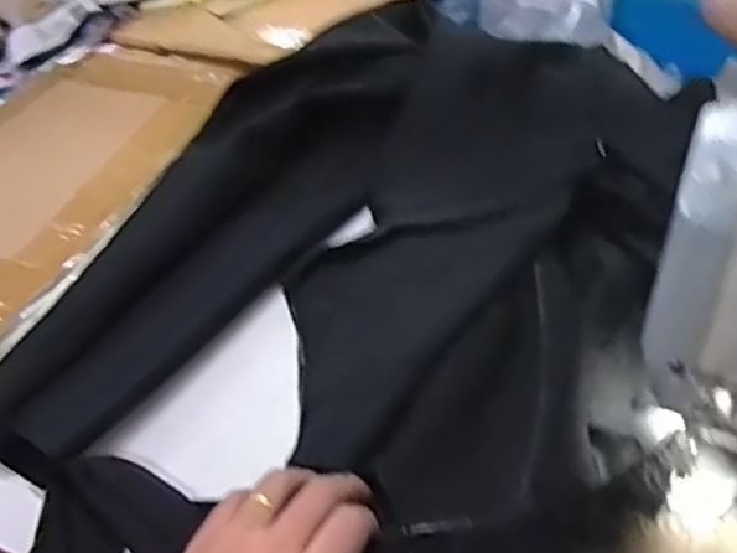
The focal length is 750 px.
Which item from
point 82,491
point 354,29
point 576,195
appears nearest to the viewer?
point 82,491

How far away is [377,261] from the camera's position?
0.55 m

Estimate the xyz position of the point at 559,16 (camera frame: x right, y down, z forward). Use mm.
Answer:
(214, -290, 820)

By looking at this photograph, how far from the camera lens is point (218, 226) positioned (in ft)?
2.04

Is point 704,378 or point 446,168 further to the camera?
point 446,168

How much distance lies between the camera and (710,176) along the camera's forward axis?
291mm

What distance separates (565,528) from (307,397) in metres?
0.18

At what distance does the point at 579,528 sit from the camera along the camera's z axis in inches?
16.06

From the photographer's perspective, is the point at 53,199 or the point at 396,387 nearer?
the point at 396,387

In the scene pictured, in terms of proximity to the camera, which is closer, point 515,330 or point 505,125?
point 515,330

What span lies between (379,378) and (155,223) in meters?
0.25

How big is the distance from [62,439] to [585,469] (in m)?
0.33

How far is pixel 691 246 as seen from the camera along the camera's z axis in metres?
0.30

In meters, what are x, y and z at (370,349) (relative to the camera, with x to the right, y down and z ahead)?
(0.002, 0.049, 0.508)

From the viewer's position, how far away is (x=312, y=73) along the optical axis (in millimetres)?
674

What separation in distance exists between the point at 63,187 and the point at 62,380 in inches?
13.25

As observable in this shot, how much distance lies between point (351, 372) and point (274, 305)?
9.5cm

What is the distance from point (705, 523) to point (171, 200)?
464 millimetres

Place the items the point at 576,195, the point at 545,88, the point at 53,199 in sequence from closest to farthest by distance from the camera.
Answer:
the point at 576,195 → the point at 545,88 → the point at 53,199

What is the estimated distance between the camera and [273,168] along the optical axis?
2.101 feet

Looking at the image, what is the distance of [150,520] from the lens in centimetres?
46.7

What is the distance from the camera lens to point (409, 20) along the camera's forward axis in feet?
2.42

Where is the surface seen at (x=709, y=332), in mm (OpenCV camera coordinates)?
(143, 24, 309)
